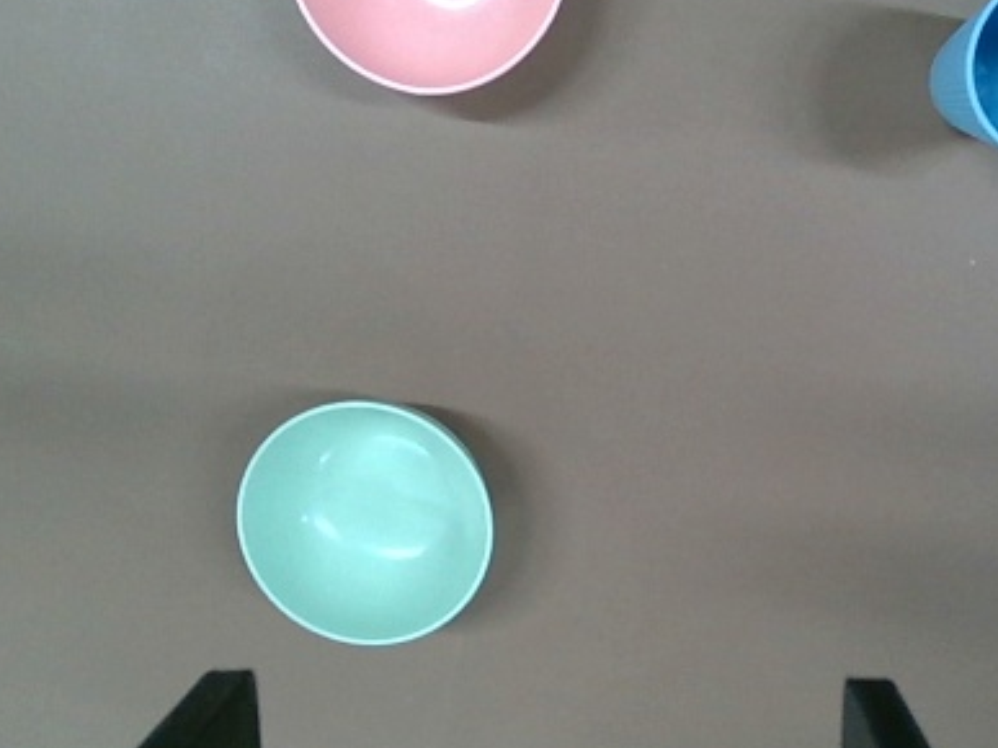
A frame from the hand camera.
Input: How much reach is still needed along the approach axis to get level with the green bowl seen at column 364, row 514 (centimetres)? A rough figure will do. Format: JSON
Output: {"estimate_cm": 40}
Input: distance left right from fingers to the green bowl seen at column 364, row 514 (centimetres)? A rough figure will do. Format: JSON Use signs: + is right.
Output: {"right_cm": -13}
